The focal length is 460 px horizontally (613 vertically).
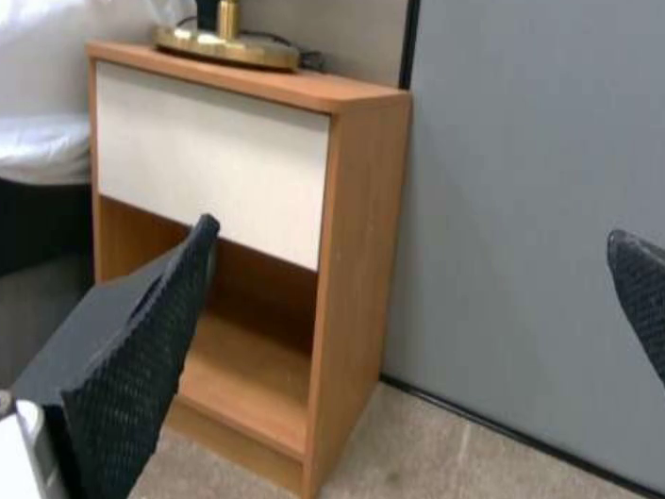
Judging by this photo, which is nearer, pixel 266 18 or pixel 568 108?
pixel 568 108

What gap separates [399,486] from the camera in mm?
664

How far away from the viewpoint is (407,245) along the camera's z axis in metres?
0.81

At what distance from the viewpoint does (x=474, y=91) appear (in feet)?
2.33

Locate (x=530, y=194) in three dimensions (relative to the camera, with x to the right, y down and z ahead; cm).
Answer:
(31.2, -6.5, 69.6)

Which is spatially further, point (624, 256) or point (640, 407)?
point (640, 407)

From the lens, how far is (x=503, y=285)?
2.428ft

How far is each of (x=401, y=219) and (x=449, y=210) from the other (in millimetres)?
87

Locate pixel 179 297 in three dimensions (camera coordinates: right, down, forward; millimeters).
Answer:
(-33, 8, 105)

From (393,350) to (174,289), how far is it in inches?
30.70

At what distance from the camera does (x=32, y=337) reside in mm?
780

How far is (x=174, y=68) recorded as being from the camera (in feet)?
1.87

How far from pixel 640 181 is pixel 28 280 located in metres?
0.93

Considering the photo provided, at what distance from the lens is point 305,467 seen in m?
0.61

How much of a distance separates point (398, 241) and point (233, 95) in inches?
14.48

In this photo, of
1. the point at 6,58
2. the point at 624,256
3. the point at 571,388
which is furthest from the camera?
the point at 571,388

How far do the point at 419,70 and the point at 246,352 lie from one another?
462mm

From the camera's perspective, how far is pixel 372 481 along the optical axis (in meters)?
0.67

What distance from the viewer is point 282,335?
87.0 cm

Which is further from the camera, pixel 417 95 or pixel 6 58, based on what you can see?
pixel 417 95

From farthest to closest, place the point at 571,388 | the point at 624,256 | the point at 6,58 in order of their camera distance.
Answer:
1. the point at 571,388
2. the point at 6,58
3. the point at 624,256

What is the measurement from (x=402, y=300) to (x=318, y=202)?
34.5 cm

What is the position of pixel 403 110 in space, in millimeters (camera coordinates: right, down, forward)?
(113, -165, 724)
